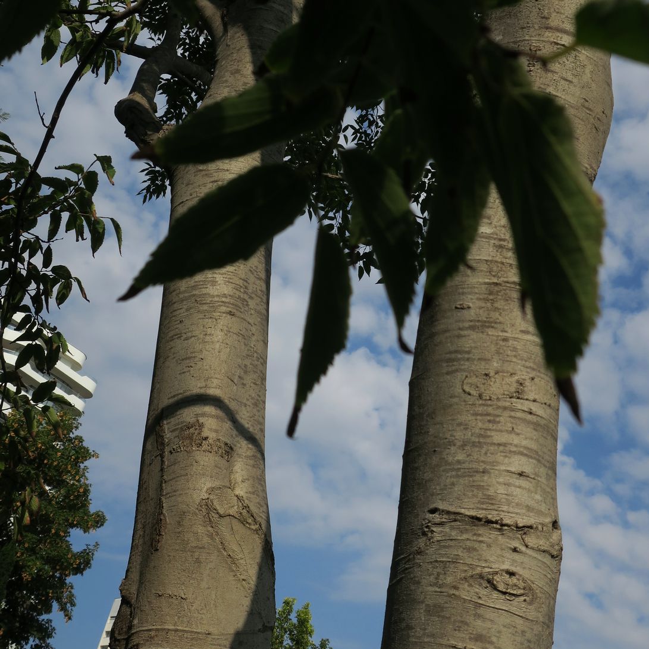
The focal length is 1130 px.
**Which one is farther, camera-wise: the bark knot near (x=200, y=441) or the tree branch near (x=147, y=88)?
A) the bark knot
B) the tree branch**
B) the tree branch

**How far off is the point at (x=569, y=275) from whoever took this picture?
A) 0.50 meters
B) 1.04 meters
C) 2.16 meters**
B) 1.04 meters

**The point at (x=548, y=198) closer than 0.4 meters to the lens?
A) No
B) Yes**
A) No

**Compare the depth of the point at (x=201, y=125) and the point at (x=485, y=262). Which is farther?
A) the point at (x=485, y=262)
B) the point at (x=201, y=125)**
A) the point at (x=485, y=262)

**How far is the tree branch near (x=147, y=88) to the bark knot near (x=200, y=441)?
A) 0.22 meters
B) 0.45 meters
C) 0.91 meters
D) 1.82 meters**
C) 0.91 meters

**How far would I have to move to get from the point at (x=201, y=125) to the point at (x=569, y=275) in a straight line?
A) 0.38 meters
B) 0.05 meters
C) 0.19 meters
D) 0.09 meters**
A) 0.38 meters

